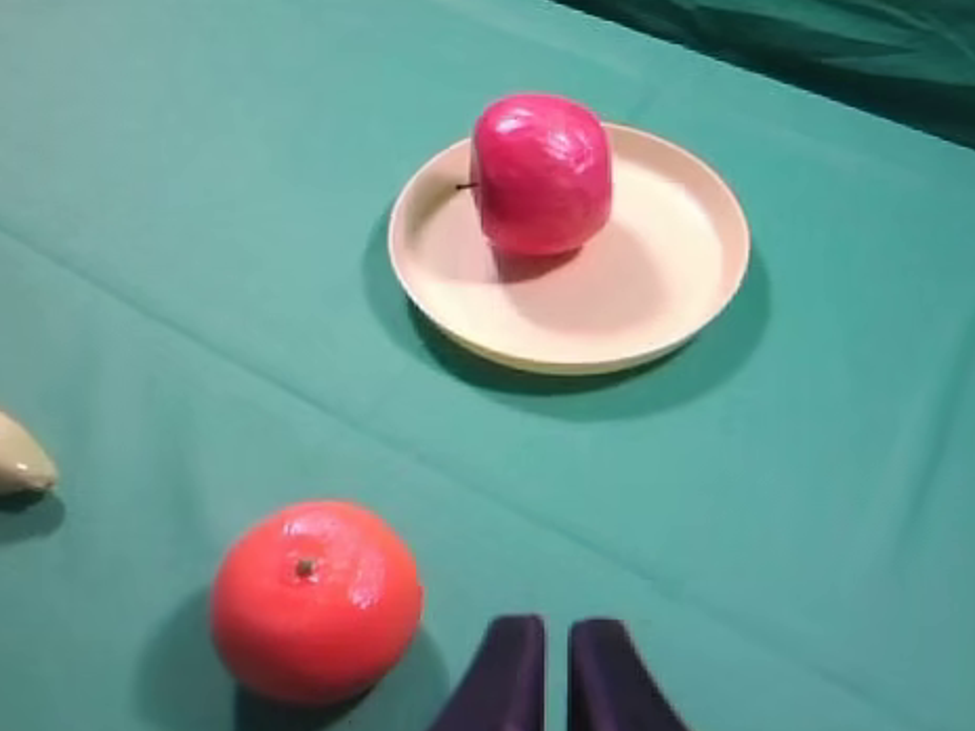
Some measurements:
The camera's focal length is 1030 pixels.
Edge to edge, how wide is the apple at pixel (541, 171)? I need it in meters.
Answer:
roughly 0.067 meters
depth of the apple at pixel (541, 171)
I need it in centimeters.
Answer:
Roughly 48.3 centimeters from the viewpoint.
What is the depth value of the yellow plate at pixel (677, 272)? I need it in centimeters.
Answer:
Depth: 54.1 centimeters.
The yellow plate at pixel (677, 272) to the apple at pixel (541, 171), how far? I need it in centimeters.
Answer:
About 10.0 centimeters apart.
